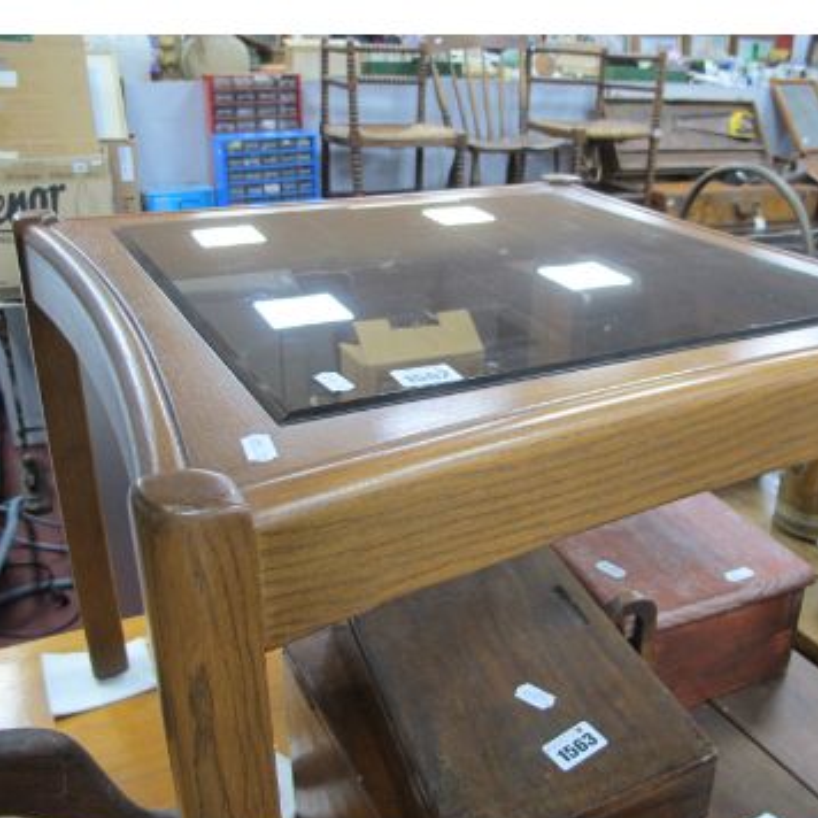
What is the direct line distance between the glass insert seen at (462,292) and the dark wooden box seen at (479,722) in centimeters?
31.1
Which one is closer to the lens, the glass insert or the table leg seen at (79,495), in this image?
glass insert
